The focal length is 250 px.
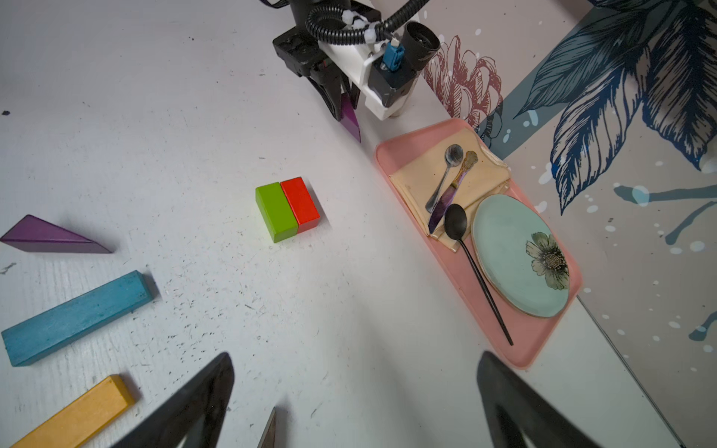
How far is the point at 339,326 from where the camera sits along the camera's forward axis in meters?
0.299

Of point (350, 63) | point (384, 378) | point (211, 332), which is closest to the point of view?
point (350, 63)

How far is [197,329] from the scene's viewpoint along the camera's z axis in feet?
0.829

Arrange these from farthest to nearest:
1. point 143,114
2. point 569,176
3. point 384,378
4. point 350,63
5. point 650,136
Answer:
1. point 569,176
2. point 650,136
3. point 143,114
4. point 384,378
5. point 350,63

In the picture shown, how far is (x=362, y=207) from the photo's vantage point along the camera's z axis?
0.379 meters

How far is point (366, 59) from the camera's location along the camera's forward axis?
21.5 cm

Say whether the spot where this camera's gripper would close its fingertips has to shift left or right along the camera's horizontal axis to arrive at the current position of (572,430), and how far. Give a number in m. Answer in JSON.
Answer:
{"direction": "right", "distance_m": 0.053}

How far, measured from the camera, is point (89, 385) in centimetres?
21.2

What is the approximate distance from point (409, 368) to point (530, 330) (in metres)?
0.216

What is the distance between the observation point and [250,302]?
278 mm

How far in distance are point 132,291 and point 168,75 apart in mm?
290

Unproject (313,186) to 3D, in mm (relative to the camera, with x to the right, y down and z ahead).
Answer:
(-62, -48, 365)

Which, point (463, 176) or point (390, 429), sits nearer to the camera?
point (390, 429)

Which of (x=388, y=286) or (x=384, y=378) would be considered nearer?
(x=384, y=378)

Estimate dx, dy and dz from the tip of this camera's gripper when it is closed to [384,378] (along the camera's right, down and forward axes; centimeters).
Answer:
(3.1, 11.9, 19.7)

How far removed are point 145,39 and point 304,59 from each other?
0.307 meters

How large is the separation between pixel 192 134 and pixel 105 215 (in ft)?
0.432

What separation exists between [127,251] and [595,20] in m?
0.669

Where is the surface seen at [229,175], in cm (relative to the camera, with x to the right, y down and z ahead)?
(-16.6, -5.7, 32.8)

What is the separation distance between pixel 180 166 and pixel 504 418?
0.374 meters

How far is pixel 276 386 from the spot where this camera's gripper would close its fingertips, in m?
0.209

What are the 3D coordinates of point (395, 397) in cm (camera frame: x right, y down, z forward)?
(4.4, 18.8, 28.8)

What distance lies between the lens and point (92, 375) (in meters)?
0.215

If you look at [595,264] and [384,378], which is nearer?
[384,378]

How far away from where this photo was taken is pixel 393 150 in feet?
1.459

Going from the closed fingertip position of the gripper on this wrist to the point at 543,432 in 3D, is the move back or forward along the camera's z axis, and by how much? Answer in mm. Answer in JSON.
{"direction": "back", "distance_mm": 31}

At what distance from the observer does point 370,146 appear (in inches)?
17.13
